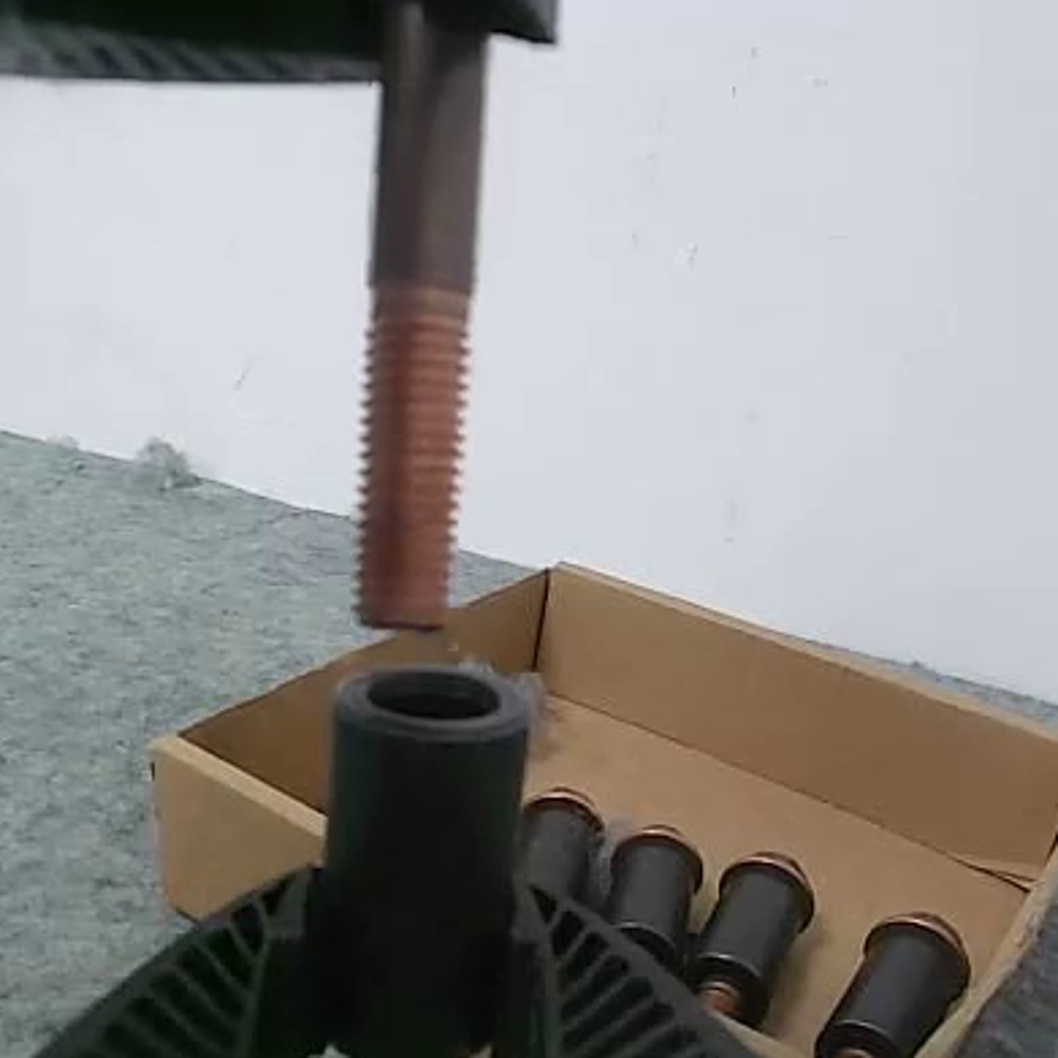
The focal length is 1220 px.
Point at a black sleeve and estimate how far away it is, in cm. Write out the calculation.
Position in the image: (432, 845)
Opposite edges: (323, 855), (515, 874)
Span in pixels = sqrt((515 - 323)**2 + (874 - 855)**2) = 193 px
Real span ~ 1.8 cm
Distance from the camera = focal length * real span / span in pixels = 1220 * 1.8 / 193 = 11.4 cm
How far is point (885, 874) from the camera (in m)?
0.303
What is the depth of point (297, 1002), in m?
0.113
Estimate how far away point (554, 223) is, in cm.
43.6
